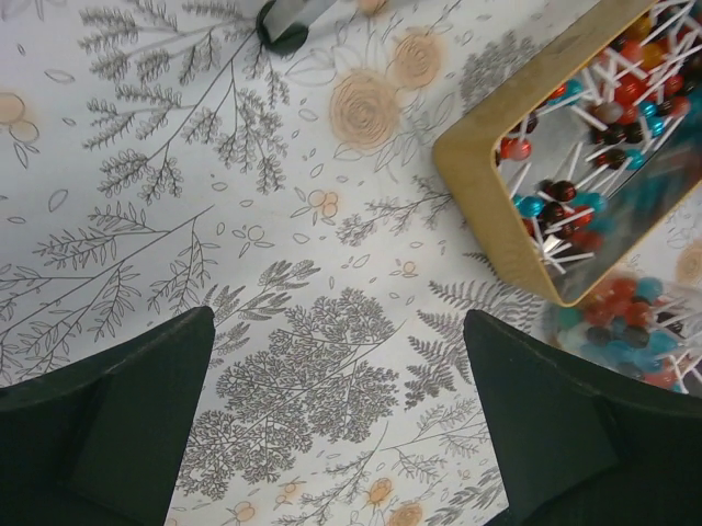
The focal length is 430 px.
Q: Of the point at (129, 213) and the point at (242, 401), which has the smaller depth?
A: the point at (129, 213)
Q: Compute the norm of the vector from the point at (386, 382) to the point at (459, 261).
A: 90 mm
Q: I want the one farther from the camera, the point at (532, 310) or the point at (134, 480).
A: the point at (532, 310)
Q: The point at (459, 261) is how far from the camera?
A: 271 mm
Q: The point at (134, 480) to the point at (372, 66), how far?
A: 205 mm
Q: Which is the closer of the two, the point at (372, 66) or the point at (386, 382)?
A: the point at (372, 66)
